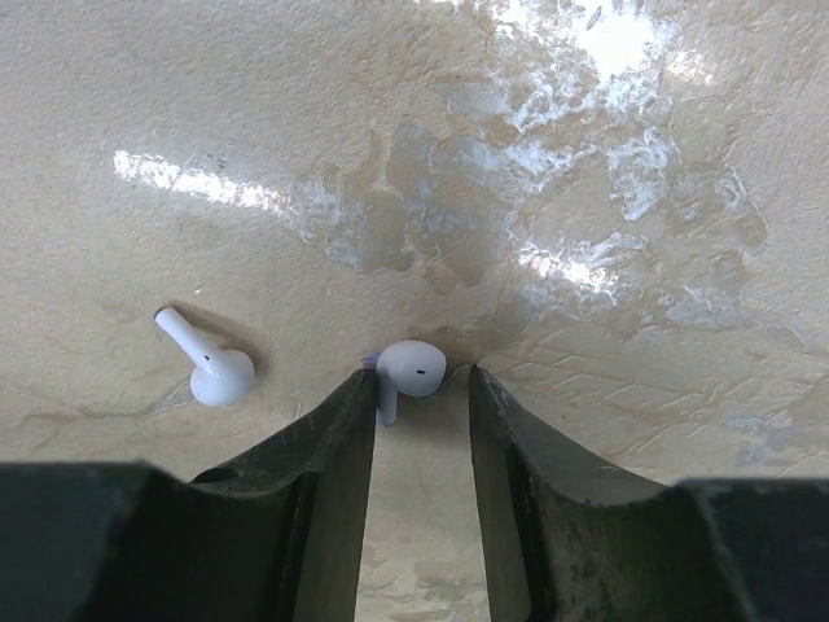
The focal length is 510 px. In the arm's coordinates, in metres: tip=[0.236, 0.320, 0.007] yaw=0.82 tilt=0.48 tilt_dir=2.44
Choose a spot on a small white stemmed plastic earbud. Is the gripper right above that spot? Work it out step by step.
Small white stemmed plastic earbud: pixel (413, 367)
Spot straight below the gripper: (419, 380)
Error right in the image: about -0.001 m
Error up in the image: about 0.006 m
Image right, in the arm's axes = (cos(yaw), sin(yaw)) = (cos(0.82), sin(0.82)) = (0.682, 0.731)
Image up, in the arm's axes = (-sin(yaw), cos(yaw)) = (-0.731, 0.682)
Move = error right * image right + error up * image up = -0.001 * (0.682, 0.731) + 0.006 * (-0.731, 0.682) = (-0.005, 0.003) m
Target = tip + move = (0.236, 0.320) + (-0.005, 0.003) = (0.231, 0.323) m
Distance to move = sqrt((-0.005)^2 + 0.003^2) = 0.006 m
Lined up (within 0.02 m)? 0.006 < 0.02, so yes
